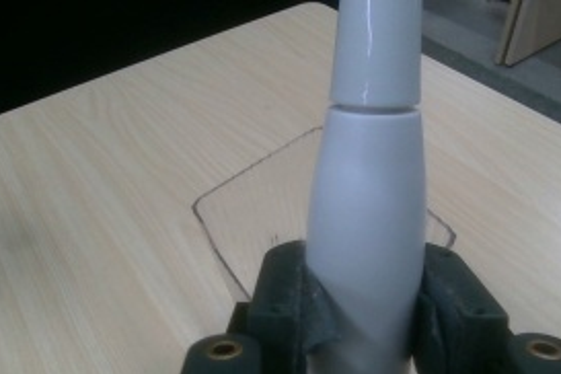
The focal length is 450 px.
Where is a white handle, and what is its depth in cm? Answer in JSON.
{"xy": [366, 227], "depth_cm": 8.2}
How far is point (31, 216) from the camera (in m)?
0.388
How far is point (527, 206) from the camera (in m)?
0.372
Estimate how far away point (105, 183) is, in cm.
41.1
